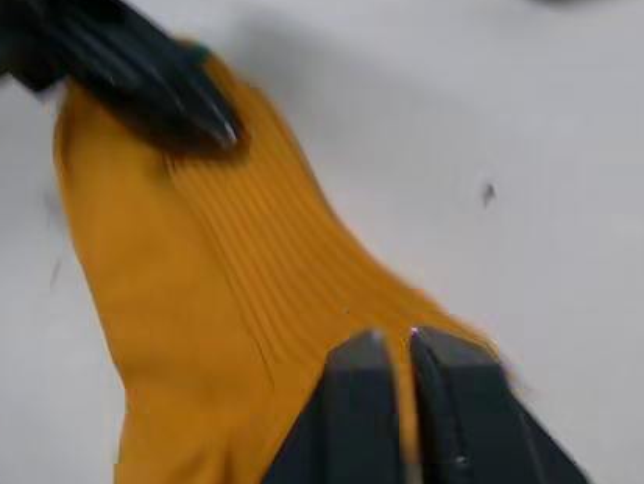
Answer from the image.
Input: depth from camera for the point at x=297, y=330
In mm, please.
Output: approx. 165 mm
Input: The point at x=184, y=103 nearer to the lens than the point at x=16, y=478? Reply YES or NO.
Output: NO
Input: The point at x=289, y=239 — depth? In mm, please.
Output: approx. 188 mm
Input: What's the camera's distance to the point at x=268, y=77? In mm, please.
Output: approx. 248 mm
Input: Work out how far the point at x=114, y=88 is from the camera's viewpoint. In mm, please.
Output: approx. 209 mm
